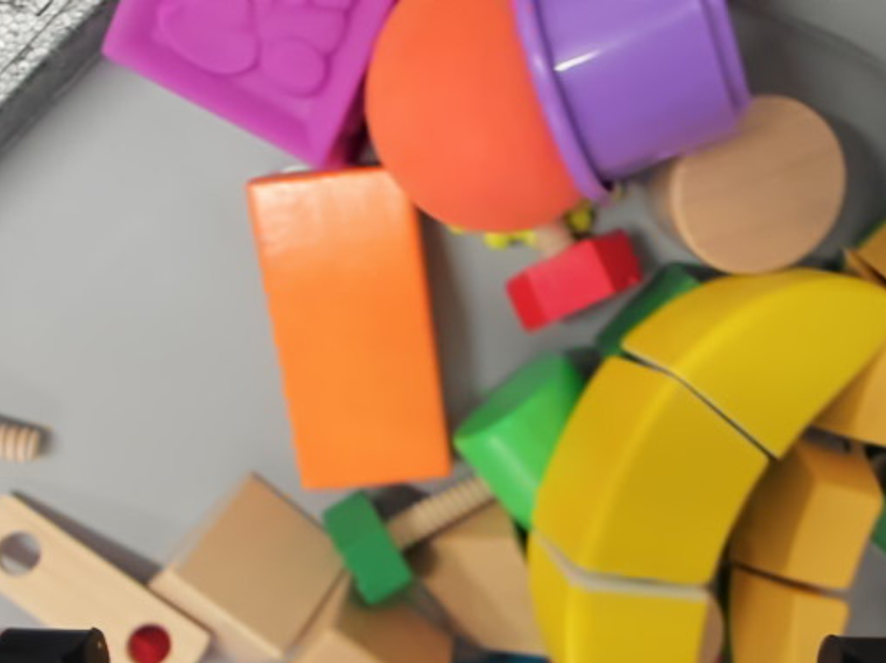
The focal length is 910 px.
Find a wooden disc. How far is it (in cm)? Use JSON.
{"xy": [755, 185], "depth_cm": 21.7}
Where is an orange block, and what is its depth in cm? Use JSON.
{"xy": [350, 323], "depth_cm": 25.4}
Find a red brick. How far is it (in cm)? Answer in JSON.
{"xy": [576, 283], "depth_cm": 23.6}
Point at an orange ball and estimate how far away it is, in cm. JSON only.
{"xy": [455, 123], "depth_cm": 19.2}
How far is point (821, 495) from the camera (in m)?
0.236
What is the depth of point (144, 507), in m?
0.293
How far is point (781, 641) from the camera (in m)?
0.243
